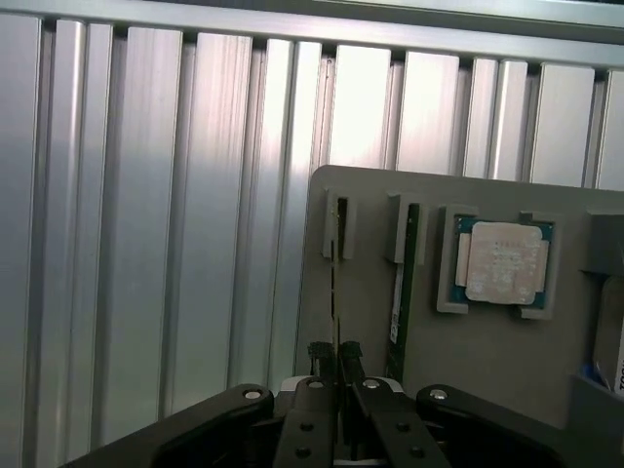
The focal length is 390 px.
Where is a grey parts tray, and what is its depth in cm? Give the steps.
Position in the image: (514, 356)
Endpoints: (302, 281), (596, 309)
Size in pixels = √((596 - 302)² + (309 - 281)²) = 295 px
Physical size ≈ 17.0 cm
Depth = focal length × physical size / size in pixels = 390 × 17.0 / 295 = 22.5 cm
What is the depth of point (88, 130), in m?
0.218
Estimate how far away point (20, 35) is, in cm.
21.6
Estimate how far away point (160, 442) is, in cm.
7.9
